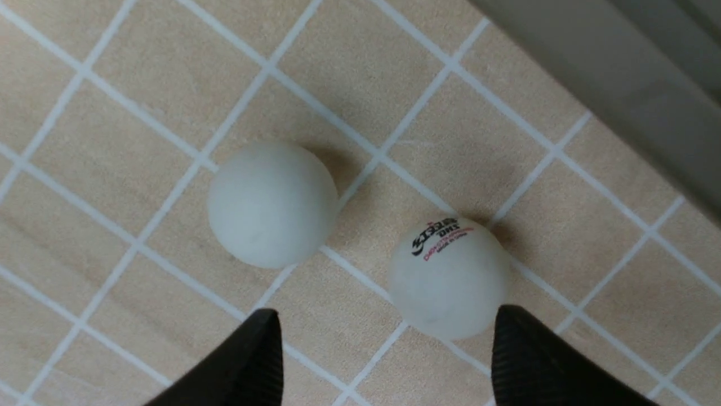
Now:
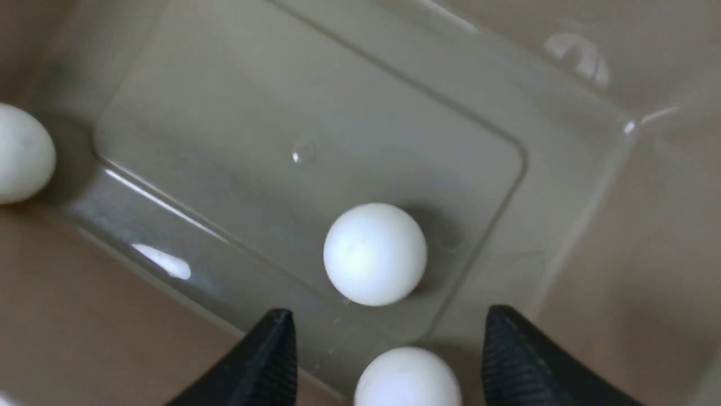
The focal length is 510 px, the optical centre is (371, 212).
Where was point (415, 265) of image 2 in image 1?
moved
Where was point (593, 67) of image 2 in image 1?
out of view
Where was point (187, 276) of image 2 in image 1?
out of view
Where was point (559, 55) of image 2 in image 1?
out of view
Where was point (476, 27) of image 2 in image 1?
out of view
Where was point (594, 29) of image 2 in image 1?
out of view
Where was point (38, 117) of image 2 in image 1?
out of view
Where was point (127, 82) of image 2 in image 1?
out of view
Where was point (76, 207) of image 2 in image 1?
out of view
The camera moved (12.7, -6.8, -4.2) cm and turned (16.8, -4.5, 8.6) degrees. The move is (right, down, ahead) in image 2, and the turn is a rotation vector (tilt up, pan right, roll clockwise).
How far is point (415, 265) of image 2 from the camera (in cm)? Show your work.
In image 1: it moved, so can't triangulate
Depth: about 18.8 cm
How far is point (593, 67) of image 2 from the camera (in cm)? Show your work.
In image 1: out of view, so can't triangulate
Depth: about 21.1 cm
